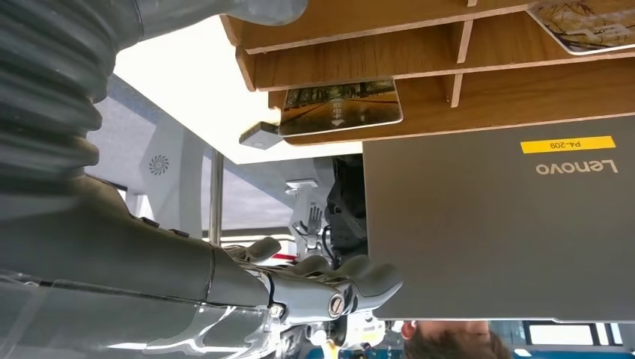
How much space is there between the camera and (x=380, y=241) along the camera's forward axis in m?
0.281

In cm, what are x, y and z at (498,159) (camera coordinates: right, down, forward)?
(16.5, -2.2, 29.2)

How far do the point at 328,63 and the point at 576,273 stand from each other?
244 mm

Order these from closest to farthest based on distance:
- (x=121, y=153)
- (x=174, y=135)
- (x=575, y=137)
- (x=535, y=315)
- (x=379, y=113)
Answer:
1. (x=379, y=113)
2. (x=535, y=315)
3. (x=575, y=137)
4. (x=174, y=135)
5. (x=121, y=153)

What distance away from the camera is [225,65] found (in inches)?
13.67

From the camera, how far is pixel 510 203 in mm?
274

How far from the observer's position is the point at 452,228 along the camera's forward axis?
27.4 cm

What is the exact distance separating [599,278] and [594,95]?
156 millimetres

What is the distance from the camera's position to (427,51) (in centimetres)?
15.7

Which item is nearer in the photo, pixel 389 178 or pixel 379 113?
pixel 379 113

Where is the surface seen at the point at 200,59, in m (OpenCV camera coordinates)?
(-0.121, -0.130, 0.336)

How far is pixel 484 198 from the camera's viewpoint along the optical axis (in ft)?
0.917

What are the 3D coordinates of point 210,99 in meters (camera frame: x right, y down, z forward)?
(-0.136, -0.108, 0.414)

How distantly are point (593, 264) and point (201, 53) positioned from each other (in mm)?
389

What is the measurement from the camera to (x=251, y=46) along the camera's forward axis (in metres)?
0.150

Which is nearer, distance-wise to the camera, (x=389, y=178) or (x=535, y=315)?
(x=535, y=315)

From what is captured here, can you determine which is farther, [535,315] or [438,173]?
[438,173]

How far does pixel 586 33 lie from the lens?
111 mm

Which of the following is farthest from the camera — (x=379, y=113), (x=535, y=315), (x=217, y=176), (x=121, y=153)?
(x=121, y=153)

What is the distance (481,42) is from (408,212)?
16.3cm

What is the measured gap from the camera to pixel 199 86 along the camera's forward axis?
382mm

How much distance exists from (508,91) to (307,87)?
0.107 m

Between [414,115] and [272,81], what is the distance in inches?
3.10
